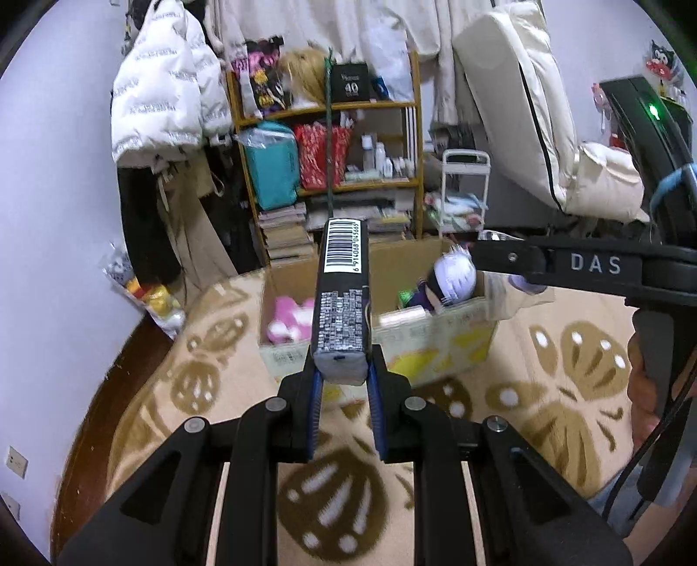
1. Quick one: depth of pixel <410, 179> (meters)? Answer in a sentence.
The estimated depth of pixel <410, 179> from the camera is 1.005 meters.
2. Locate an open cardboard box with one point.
<440, 335>
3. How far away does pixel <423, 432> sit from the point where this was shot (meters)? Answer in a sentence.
The estimated depth of pixel <423, 432> from the camera is 0.064 meters.
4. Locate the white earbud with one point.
I'd need a view that shows the white earbud, and this one doesn't.
